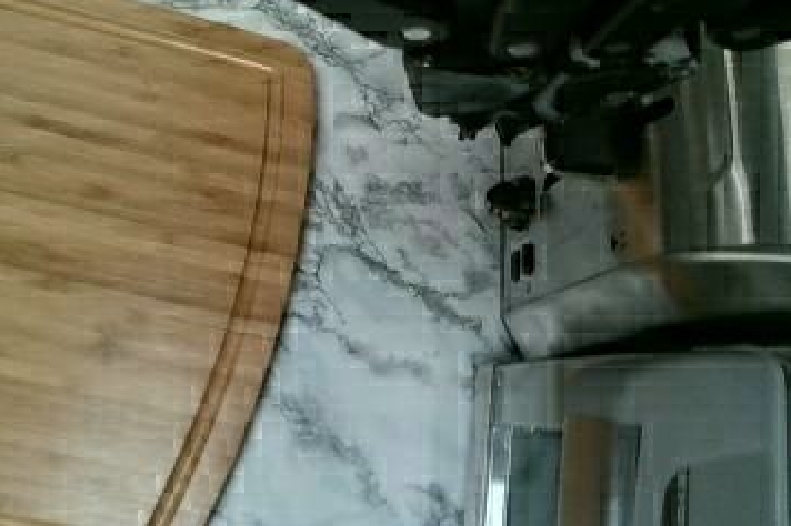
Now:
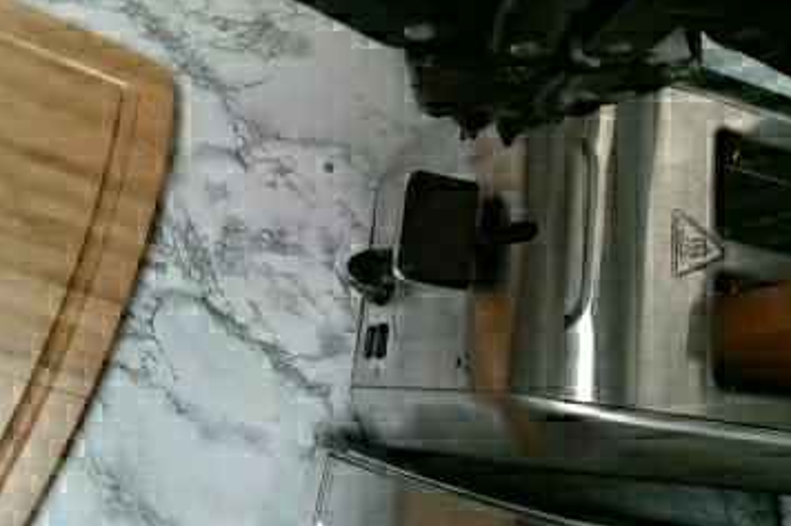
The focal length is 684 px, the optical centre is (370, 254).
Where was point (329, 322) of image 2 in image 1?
[472, 261]
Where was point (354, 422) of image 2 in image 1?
[507, 350]
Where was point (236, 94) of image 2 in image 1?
[362, 66]
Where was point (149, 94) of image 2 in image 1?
[292, 74]
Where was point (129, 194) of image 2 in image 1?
[287, 163]
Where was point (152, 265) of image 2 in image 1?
[310, 225]
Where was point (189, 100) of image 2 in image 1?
[324, 78]
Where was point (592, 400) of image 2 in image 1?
[751, 243]
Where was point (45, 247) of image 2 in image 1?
[223, 215]
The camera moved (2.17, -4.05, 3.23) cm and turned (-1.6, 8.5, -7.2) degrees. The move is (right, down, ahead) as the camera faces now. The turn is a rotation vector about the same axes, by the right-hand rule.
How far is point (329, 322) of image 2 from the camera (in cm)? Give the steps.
In image 1: (472, 261)
Lens distortion: small
With the camera's turn undone = (472, 261) rotated by (1.6, -8.5, 7.2) degrees = (370, 248)
Shift in y = 248 - 322 = -74 px
Pixels from centre = 248 - 254 = -6 px
Depth = (focal length * move down - pixels from centre * move ahead) / shift = (684 * (-4.05) - (-6) * 3.23) / (-74) = (-2770.2 - (-19.38)) / (-74) = -2750.82 / (-74) = 37.2 cm
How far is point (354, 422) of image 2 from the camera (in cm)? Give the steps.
In image 1: (507, 350)
Lens distortion: small
With the camera's turn undone = (507, 350) rotated by (1.6, -8.5, 7.2) degrees = (392, 339)
Shift in y = 339 - 422 = -83 px
Pixels from centre = 339 - 254 = 85 px
Depth = (focal length * move down - pixels from centre * move ahead) / shift = (684 * (-4.05) - 85 * 3.23) / (-83) = (-2770.2 - 274.55) / (-83) = -3044.75 / (-83) = 36.7 cm
